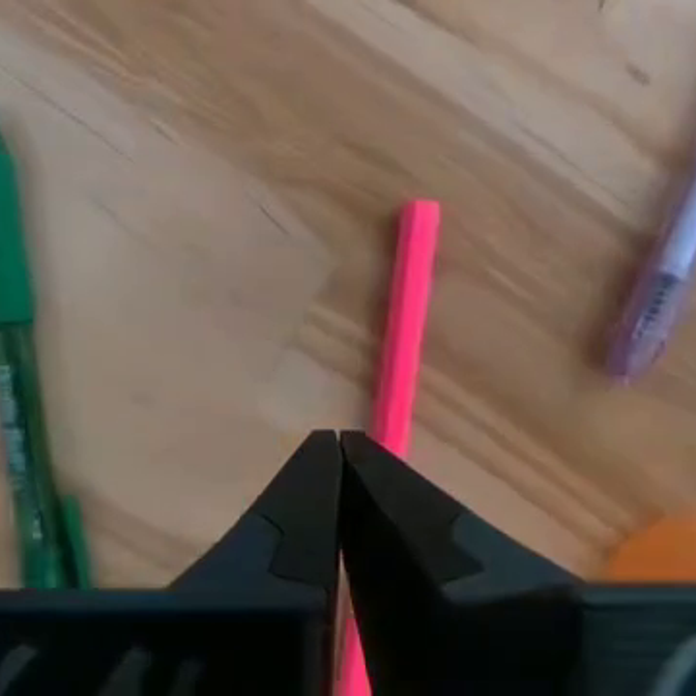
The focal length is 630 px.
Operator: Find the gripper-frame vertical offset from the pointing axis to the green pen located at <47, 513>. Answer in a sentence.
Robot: You'd move 3.0 centimeters down.
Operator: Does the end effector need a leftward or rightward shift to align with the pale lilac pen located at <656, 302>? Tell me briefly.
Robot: Looks like right.
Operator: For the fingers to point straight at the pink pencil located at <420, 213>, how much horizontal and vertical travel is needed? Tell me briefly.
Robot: 1.7 centimeters right and 3.6 centimeters up, roughly.
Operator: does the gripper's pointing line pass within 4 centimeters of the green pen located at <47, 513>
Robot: Nope.
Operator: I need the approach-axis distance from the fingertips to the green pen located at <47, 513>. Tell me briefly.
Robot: Close to 2.5 centimeters.
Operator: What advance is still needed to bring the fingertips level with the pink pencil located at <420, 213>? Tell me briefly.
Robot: Approx. 3.5 centimeters.
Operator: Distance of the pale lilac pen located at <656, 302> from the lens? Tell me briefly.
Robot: Roughly 13.2 centimeters from the viewpoint.
